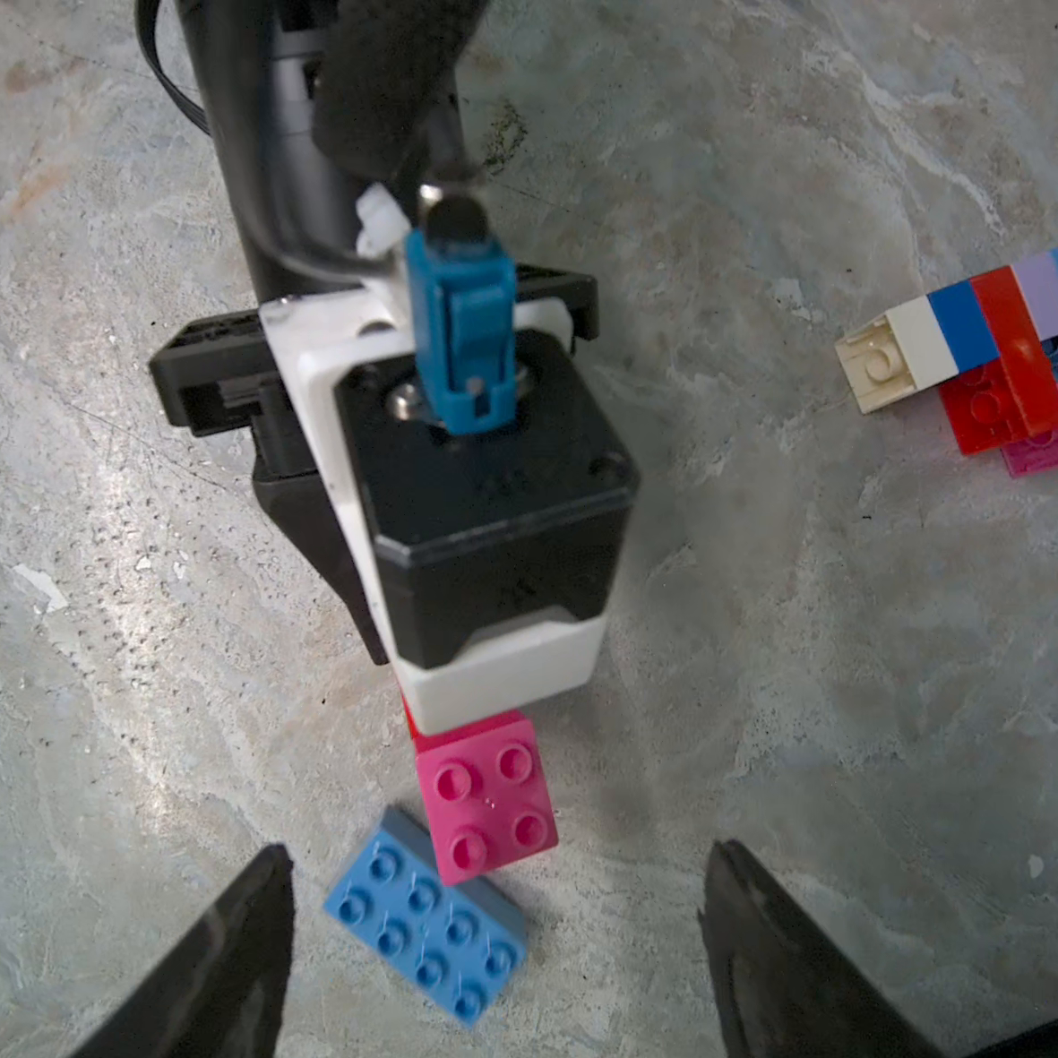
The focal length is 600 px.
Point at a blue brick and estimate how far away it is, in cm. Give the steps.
Pixel: (451, 934)
Opposite edges: (356, 857), (508, 979)
Size in the image = sqrt((508 - 356)**2 + (979 - 857)**2) = 195 px
Actual size ~ 6.6 cm
Depth = focal length * actual size / size in the image = 600 * 6.6 / 195 = 20.3 cm
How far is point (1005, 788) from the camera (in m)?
0.255
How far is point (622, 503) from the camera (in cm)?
6.6
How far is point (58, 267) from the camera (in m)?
0.228
